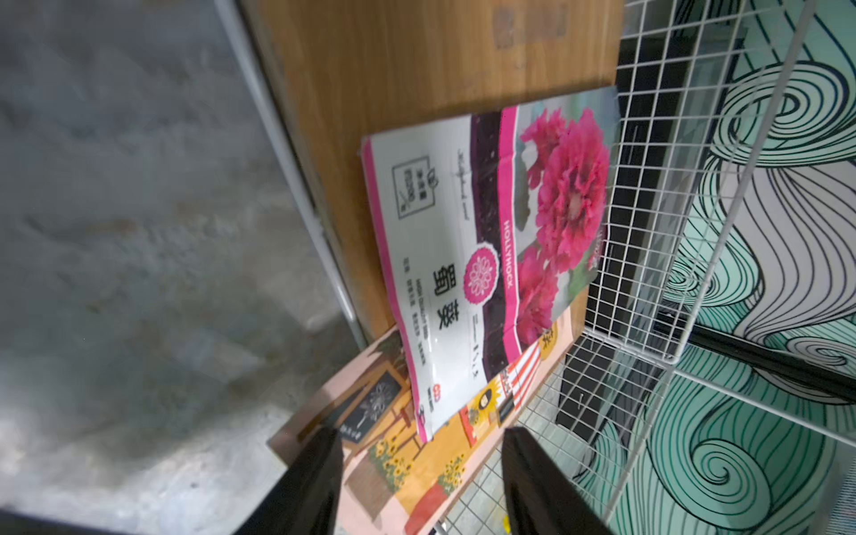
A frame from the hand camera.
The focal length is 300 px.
Distance from the jaw tips to the orange seed bag at (406, 467) along the approach axis?
1) 29 millimeters
2) 44 millimeters
3) 19 millimeters
3) 19 millimeters
Sideways and up-down adjustment to point the claw at the orange seed bag at (406, 467)?
1) left: 8 millimeters / up: 43 millimeters
2) left: 8 millimeters / down: 43 millimeters
2) left: 8 millimeters / down: 43 millimeters
